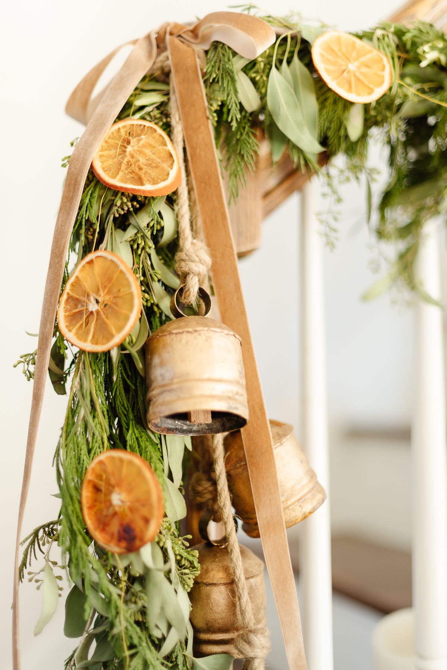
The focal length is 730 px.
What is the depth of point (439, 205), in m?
0.721
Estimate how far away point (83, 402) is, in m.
0.503
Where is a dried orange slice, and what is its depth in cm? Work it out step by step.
Location: (122, 501)
Edge pixels: (114, 449), (129, 552)
Size in pixels = √((129 − 114)² + (552 − 449)²) = 104 px
True size ≈ 6.7 cm
Depth = focal length × true size / size in pixels = 730 × 6.7 / 104 = 47.0 cm
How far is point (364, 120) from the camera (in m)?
0.639
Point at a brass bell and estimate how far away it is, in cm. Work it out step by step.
Location: (194, 376)
Edge pixels: (177, 291), (200, 433)
Size in pixels = √((200 − 177)² + (433 − 291)²) = 144 px
True size ≈ 9.7 cm
Depth = focal length × true size / size in pixels = 730 × 9.7 / 144 = 49.2 cm
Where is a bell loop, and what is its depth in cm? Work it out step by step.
Location: (179, 300)
Edge pixels: (170, 305), (210, 299)
Size in pixels = √((210 − 170)² + (305 − 299)²) = 40 px
True size ≈ 3.0 cm
Depth = focal length × true size / size in pixels = 730 × 3.0 / 40 = 54.8 cm
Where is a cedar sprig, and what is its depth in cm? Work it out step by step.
Location: (224, 80)
Edge pixels: (214, 41), (234, 129)
Size in pixels = √((234 − 214)² + (129 − 41)²) = 90 px
True size ≈ 7.1 cm
Depth = focal length × true size / size in pixels = 730 × 7.1 / 90 = 57.6 cm
